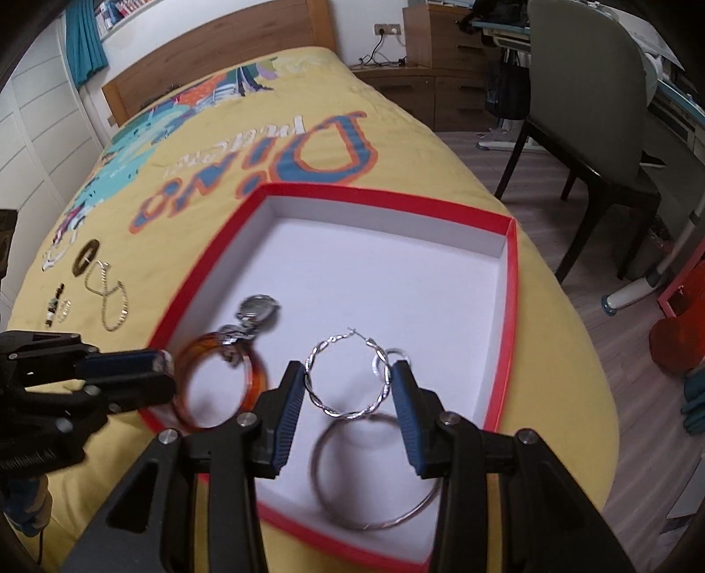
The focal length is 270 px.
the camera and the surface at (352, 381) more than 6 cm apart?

Yep.

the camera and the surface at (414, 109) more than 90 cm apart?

Yep.

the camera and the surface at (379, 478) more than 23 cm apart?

Nope.

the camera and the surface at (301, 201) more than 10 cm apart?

Yep.

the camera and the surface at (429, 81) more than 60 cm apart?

Yep.

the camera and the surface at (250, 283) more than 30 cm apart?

Nope.

